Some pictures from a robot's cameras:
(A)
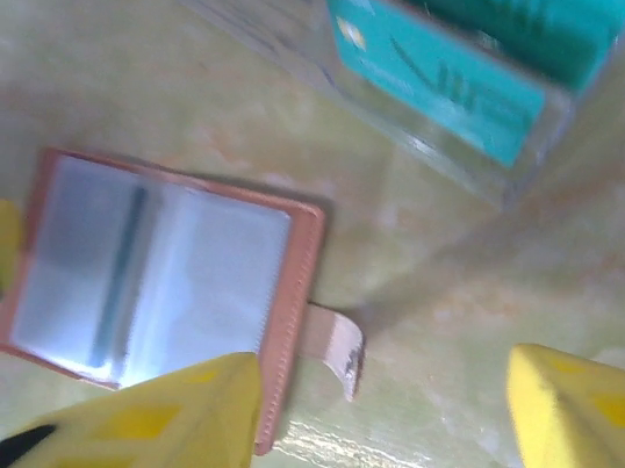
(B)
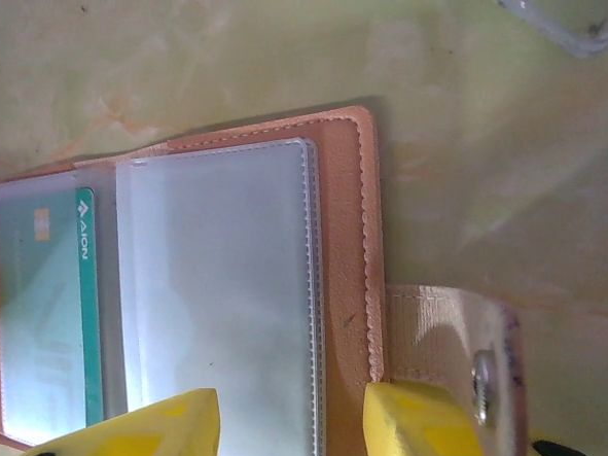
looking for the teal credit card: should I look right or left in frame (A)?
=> right
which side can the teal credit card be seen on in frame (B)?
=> left
